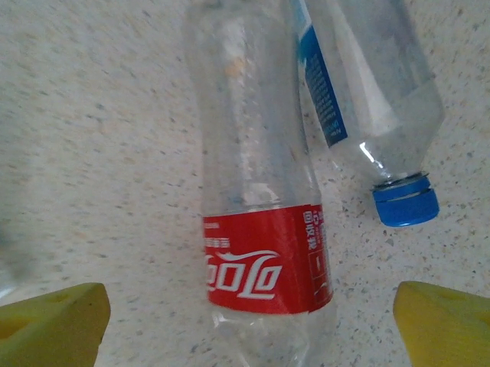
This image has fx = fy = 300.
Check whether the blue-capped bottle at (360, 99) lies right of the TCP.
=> yes
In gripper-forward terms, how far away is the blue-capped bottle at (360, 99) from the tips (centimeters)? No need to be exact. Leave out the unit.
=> 8
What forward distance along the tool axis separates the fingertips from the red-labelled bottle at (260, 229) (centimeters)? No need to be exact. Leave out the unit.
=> 4
